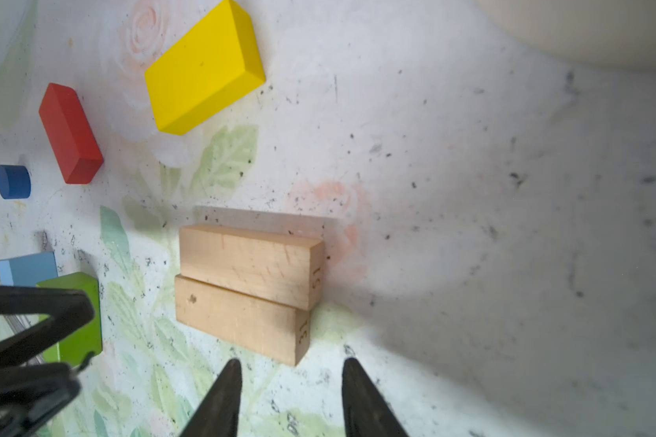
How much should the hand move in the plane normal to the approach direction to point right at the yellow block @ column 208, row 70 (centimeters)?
Left 3.5 cm, then up 9.1 cm
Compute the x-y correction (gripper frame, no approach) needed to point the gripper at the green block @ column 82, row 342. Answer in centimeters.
Left 16.2 cm, then down 8.3 cm
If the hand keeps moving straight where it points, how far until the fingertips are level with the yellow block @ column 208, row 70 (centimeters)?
About 6.9 cm
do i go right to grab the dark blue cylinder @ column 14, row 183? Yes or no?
No
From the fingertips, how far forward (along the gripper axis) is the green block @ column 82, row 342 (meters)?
About 0.086 m
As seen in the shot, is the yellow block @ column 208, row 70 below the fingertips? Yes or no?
No
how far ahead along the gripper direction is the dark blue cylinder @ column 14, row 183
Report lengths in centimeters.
About 17.6 cm
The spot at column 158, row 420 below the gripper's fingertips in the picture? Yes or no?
Yes
